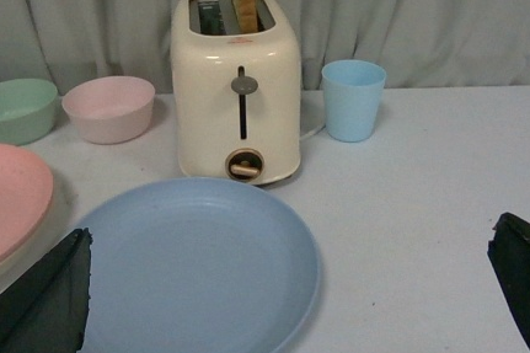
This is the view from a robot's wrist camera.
(1) Robot, how far up or down in your own frame do you need to shift to line up with the blue plate at (193,274), in meters?
Solution: 0.258 m down.
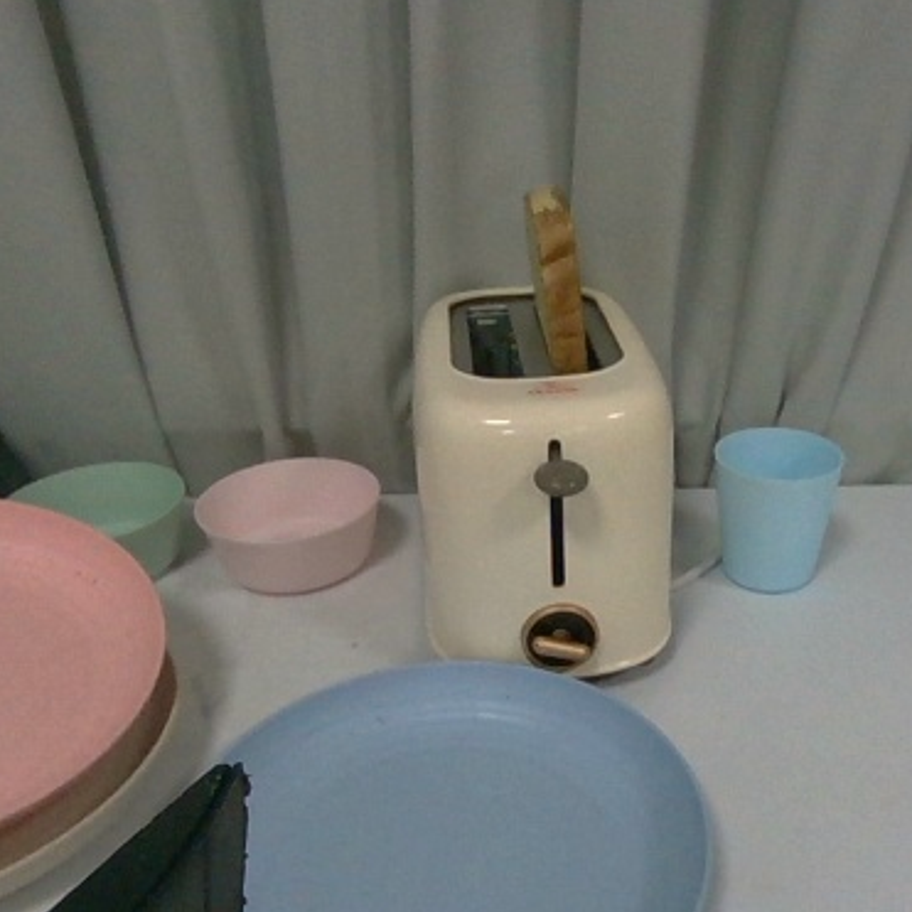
(2) Robot, how far up or down in your own frame do you need to shift to line up with the blue plate at (451,861), in meters?
Solution: 0.258 m down.
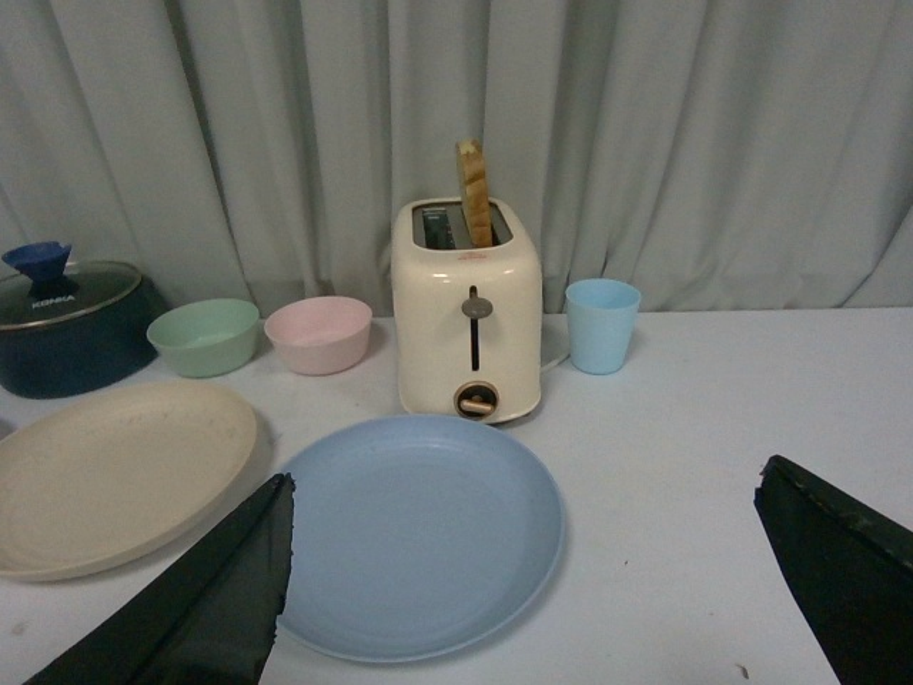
(3) Robot, how far up or down in your own frame do you need to shift to line up with the blue plate at (415,535), in meters?
Solution: 0.258 m down.
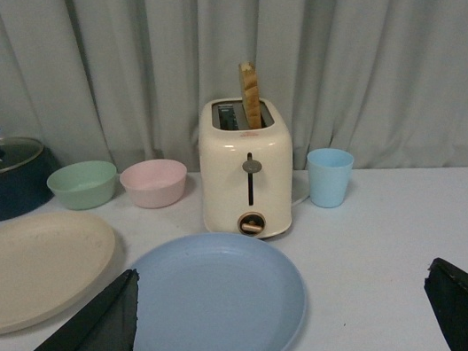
(4) Robot, how far up or down in your own frame do you need to shift to line up with the blue plate at (214,306), in meters?
Solution: 0.258 m down.
